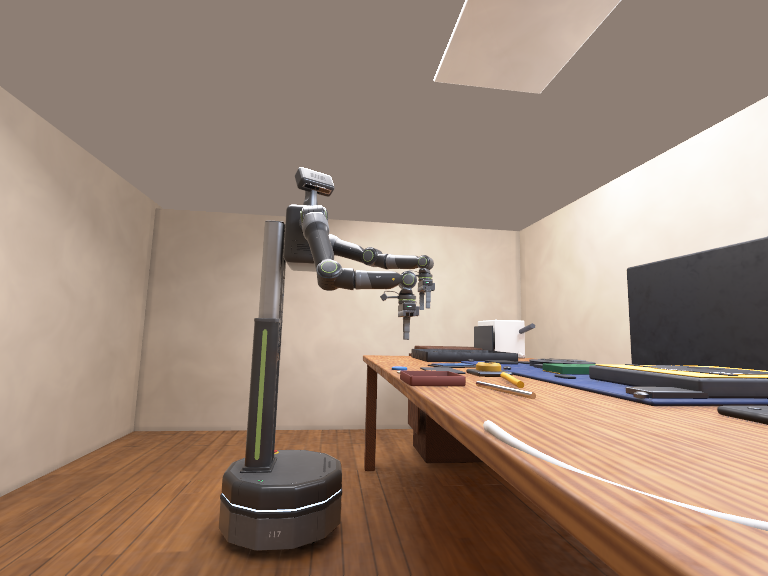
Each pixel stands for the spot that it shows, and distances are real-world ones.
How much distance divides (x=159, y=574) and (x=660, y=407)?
5.454 ft

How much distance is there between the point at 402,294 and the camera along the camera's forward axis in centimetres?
141.2

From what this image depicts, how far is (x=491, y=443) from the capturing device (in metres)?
0.516

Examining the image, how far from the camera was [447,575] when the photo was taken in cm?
138.6

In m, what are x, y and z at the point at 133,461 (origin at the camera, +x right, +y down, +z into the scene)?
(-1.635, 1.133, 2.502)

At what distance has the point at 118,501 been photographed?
191.7cm

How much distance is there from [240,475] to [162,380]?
2.163m

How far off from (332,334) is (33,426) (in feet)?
6.819

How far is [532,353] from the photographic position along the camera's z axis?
359.4 centimetres

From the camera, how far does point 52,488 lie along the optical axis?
205.3 centimetres

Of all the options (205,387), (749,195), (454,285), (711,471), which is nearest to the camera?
(711,471)

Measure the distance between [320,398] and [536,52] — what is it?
299.9cm

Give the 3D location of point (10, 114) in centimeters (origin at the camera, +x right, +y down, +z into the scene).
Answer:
(-185.7, -86.2, 190.6)

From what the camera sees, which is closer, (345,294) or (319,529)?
(319,529)

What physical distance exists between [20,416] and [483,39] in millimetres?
3075

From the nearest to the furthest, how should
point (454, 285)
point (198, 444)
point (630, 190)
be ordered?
point (630, 190) → point (198, 444) → point (454, 285)

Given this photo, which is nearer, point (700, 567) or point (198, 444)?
point (700, 567)

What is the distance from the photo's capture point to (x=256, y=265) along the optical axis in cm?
354.0

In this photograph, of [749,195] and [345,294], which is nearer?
[749,195]

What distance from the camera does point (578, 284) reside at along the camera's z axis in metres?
2.961

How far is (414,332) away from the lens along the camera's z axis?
366.8 centimetres

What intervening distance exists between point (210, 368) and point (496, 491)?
252.4 centimetres

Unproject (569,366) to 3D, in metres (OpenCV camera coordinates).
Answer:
(0.663, 0.280, 1.370)
